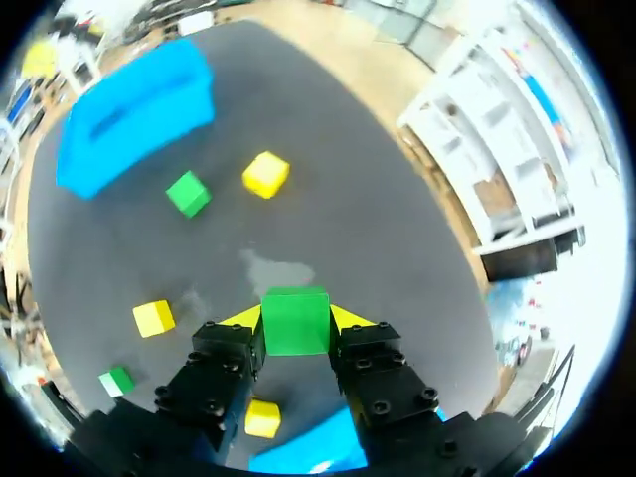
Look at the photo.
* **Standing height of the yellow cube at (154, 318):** 1.1 in
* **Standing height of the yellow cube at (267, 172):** 1.0 in
